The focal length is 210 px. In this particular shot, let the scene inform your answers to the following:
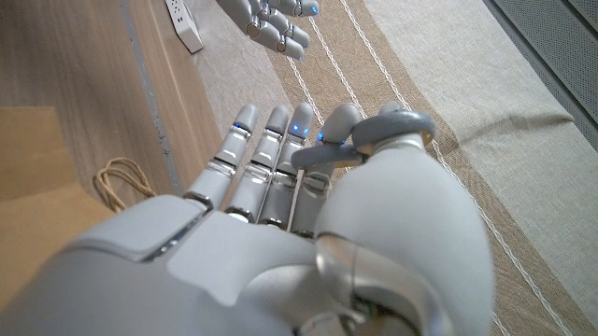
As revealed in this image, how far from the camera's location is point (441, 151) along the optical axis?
0.523 metres

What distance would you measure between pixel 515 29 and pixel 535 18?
3.64 inches

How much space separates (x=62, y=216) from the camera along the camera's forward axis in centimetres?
13.9

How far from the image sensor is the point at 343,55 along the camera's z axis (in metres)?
0.595

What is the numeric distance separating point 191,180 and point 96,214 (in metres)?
0.178

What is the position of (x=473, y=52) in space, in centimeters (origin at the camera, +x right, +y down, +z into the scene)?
(46.1, -30.6, 56.3)

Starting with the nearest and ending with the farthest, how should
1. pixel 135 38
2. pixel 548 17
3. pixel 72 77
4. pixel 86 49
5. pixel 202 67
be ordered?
pixel 72 77, pixel 86 49, pixel 135 38, pixel 202 67, pixel 548 17

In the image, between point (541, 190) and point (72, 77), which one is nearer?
point (72, 77)

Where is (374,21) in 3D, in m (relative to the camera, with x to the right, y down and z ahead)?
(0.207, -0.411, 0.604)

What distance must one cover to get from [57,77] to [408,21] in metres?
0.740

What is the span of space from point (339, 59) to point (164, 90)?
1.466ft

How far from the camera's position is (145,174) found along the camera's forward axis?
0.246m

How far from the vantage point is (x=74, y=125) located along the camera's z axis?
0.185m

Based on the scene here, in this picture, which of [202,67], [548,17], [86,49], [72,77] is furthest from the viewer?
[548,17]

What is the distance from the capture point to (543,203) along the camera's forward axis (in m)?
0.482

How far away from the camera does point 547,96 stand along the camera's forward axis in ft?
1.702

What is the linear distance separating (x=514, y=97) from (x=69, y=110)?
0.822m

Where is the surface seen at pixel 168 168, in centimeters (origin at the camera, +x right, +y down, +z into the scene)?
(-18.9, -0.9, 29.3)

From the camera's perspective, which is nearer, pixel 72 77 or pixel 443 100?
pixel 72 77

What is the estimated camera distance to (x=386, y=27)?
59.8cm

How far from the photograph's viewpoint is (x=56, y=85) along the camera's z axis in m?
0.186

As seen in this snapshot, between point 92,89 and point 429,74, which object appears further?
point 429,74

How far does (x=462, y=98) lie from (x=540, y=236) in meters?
0.344
